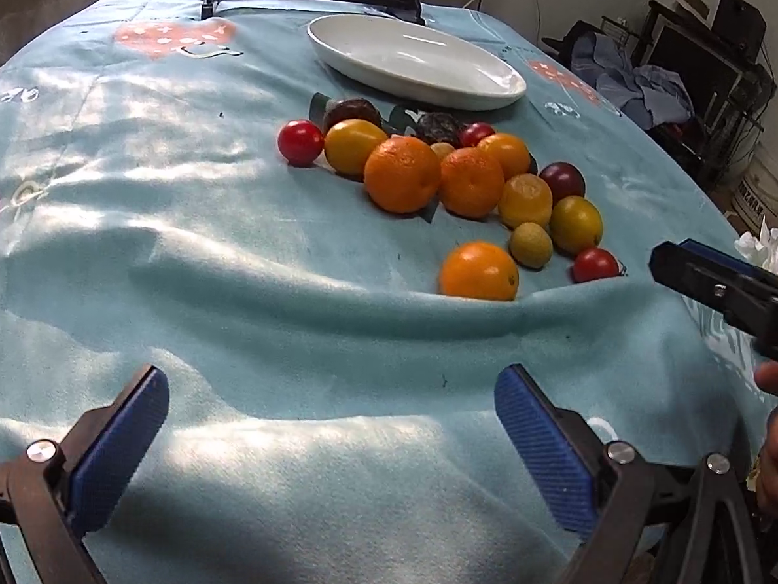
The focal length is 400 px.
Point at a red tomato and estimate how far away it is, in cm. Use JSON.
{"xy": [299, 143], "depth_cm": 25.1}
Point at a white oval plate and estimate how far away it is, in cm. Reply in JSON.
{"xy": [404, 59], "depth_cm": 44.6}
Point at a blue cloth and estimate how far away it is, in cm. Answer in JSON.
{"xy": [332, 512], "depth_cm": 10.6}
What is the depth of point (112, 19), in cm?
45.7
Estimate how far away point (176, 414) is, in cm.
13.9
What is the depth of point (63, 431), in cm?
12.1
